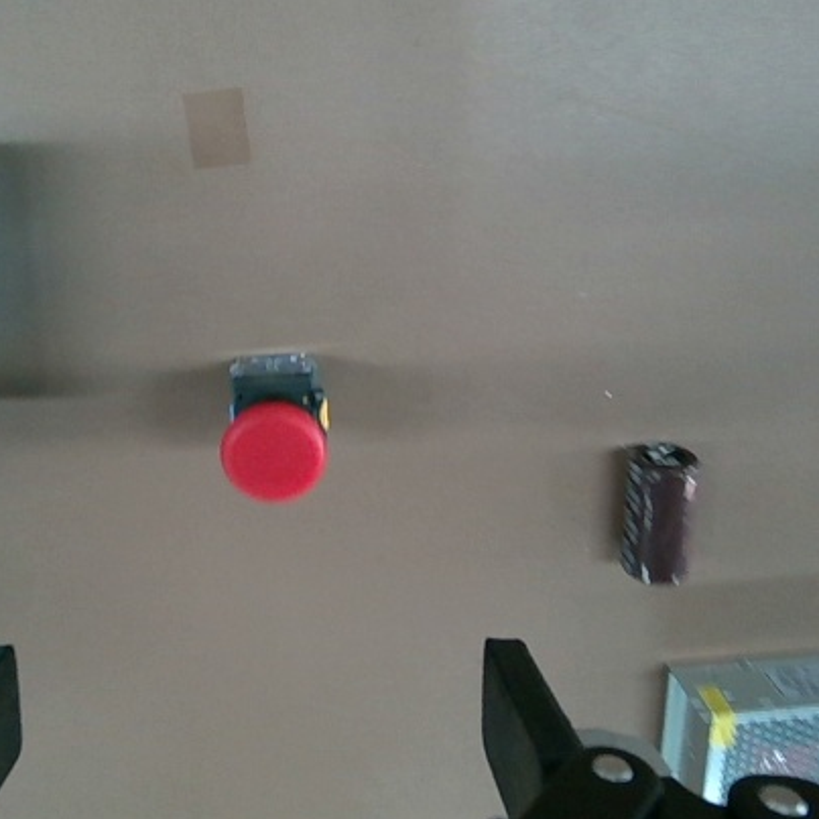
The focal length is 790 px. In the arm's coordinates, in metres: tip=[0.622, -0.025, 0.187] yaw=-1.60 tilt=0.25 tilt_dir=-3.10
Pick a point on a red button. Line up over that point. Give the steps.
Red button: at (273, 446)
Going straight down, the gripper lands at: (268, 409)
Gap right in the picture: about 0.001 m
Gap up in the picture: about -0.014 m
Picture right, in the arm's axes = (cos(yaw), sin(yaw)) = (cos(-1.60), sin(-1.60)) = (-0.029, -1.000)
Picture up, in the arm's axes = (-sin(yaw), cos(yaw)) = (1.000, -0.029)
Move = gap right * picture right + gap up * picture up = 0.001 * (-0.029, -1.000) + (-0.014) * (1.000, -0.029) = (-0.014, -0.001) m
Goal = tip + move = (0.622, -0.025) + (-0.014, -0.001) = (0.608, -0.026) m
Distance to move = sqrt((-0.014)^2 + (-0.001)^2) = 0.014 m
Already lined up (within 0.02 m)? 0.014 < 0.02, so yes
